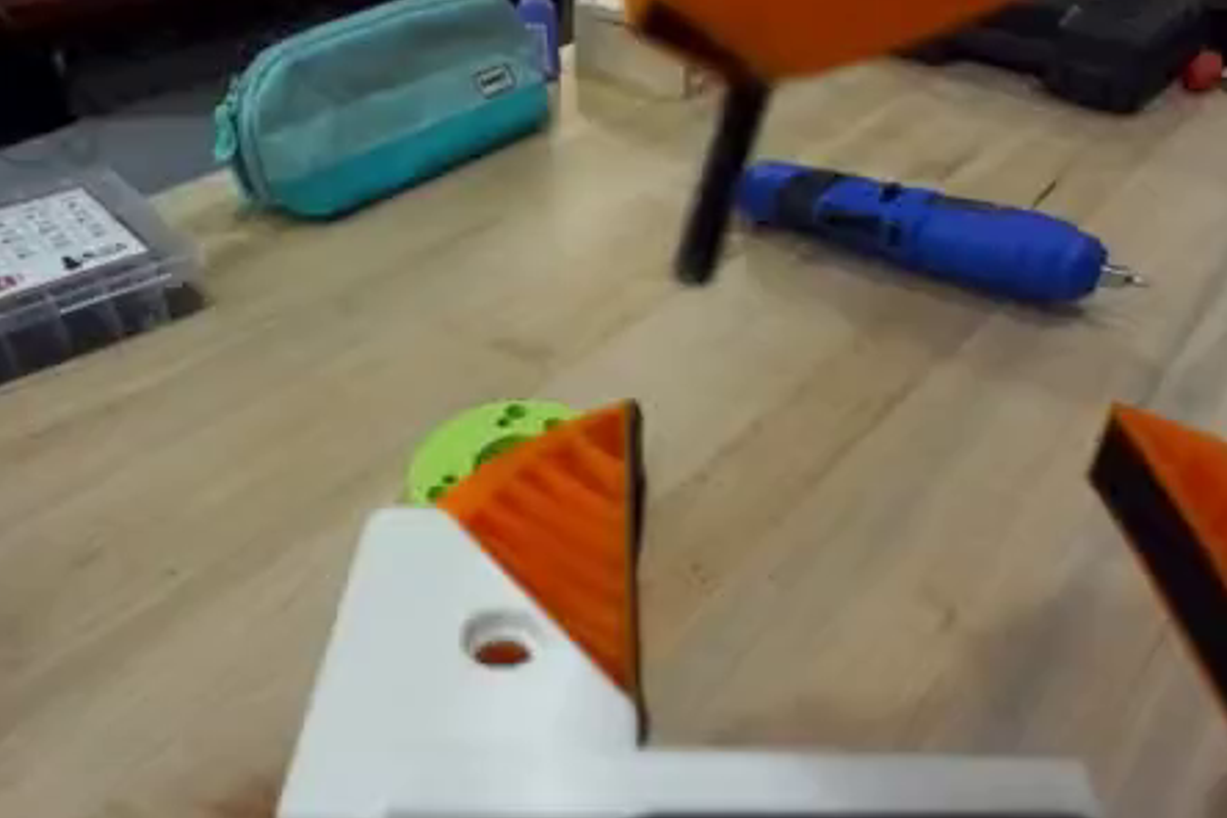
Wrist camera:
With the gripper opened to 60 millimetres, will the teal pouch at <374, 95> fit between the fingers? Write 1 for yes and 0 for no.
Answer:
0
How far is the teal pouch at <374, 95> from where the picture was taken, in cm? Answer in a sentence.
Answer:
In this image, the depth of the teal pouch at <374, 95> is roughly 61.9 centimetres.
